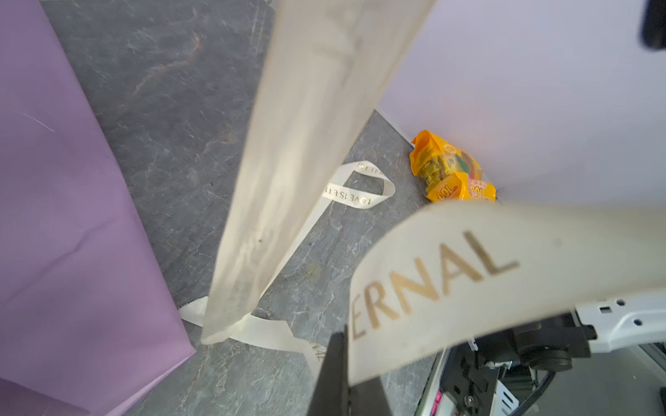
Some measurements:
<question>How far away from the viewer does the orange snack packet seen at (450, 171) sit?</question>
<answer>47.0 cm</answer>
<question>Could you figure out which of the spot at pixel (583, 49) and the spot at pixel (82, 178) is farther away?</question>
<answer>the spot at pixel (583, 49)</answer>
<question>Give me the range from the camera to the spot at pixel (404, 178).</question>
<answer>51.0 cm</answer>
